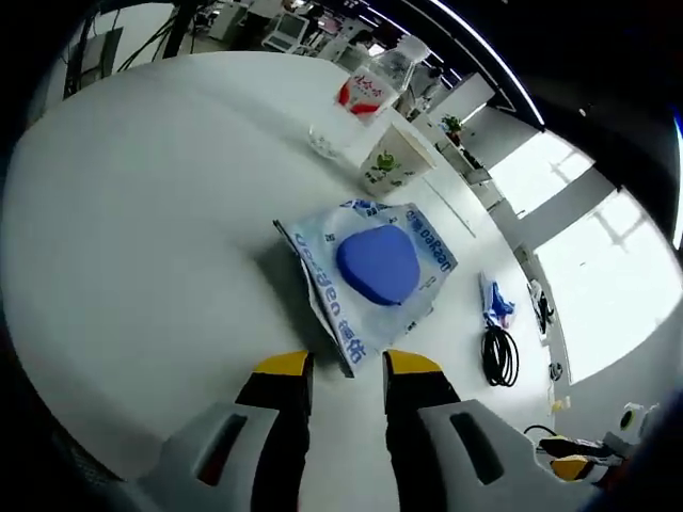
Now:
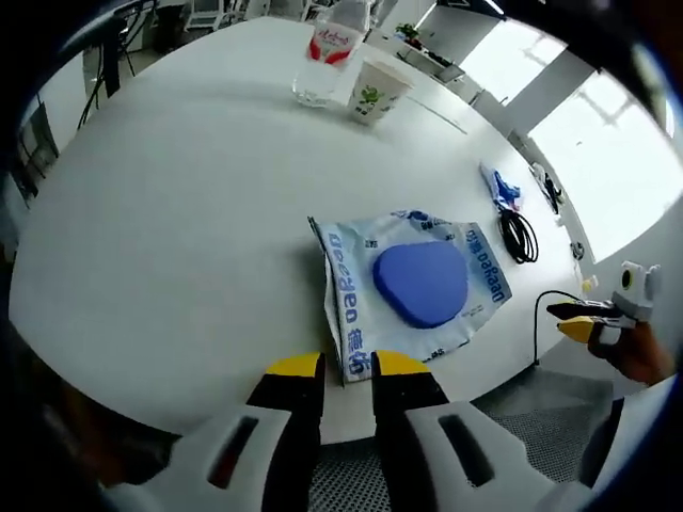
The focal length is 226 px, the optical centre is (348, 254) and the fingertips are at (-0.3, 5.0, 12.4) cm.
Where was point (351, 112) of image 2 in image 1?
[360, 177]
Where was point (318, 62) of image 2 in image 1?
[343, 108]
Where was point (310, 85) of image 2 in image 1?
[327, 132]
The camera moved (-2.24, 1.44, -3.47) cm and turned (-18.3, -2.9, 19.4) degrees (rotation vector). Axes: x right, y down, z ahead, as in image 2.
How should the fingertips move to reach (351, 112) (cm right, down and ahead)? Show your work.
Same point in image 1: (360, 177)
Lens distortion: too large to triangulate
Depth by eye: about 25.3 cm
Right of the camera: about 0.4 cm
Down from the camera: about -18.5 cm
Offset = (right, down, depth) - fingertips = (0.4, -18.5, 25.3) - (-0.3, 5.0, 12.4) = (0.7, -23.5, 12.9) cm
Is that point where the fingertips would close? no
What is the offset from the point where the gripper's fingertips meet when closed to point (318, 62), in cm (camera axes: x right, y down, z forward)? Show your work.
Same point in image 1: (343, 108)
Lens distortion: too large to triangulate
Depth by eye: about 17.8 cm
Right of the camera: about -3.3 cm
Down from the camera: about -21.0 cm
Offset = (right, down, depth) - fingertips = (-3.3, -21.0, 17.8) - (-0.3, 5.0, 12.4) = (-3.0, -26.0, 5.4) cm
Is that point where the fingertips would close? no
